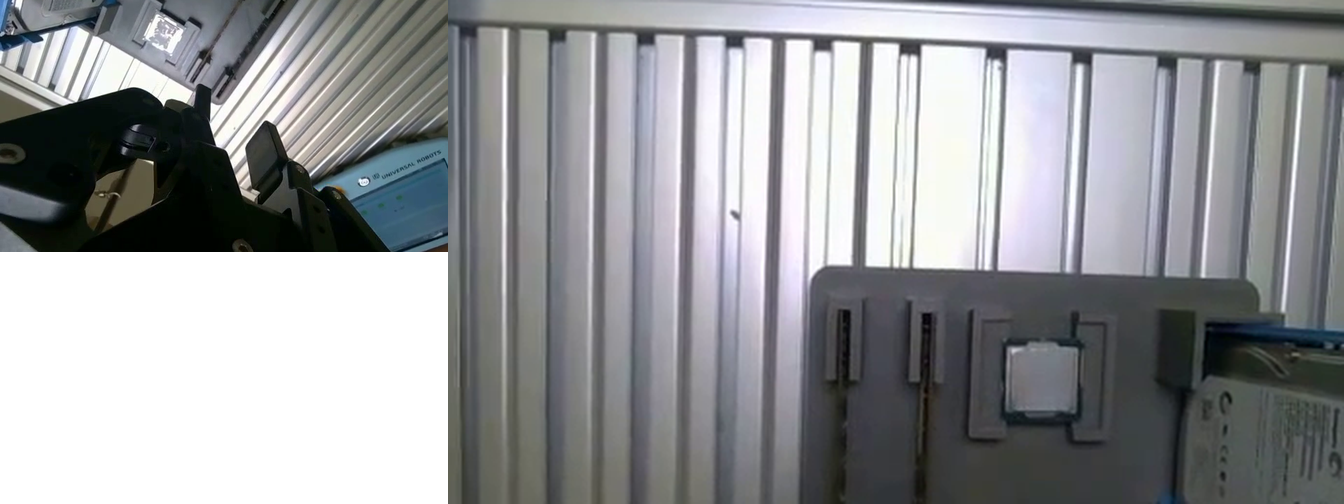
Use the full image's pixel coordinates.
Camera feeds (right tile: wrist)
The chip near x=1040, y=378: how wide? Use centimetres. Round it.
Best guess: 3 centimetres.
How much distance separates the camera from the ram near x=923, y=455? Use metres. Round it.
I'd estimate 0.35 metres.
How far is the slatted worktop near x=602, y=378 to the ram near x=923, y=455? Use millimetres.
I'd say 153 millimetres.
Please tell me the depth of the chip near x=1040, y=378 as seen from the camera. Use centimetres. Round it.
34 centimetres, roughly.
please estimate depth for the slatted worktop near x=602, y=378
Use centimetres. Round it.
Approximately 36 centimetres.
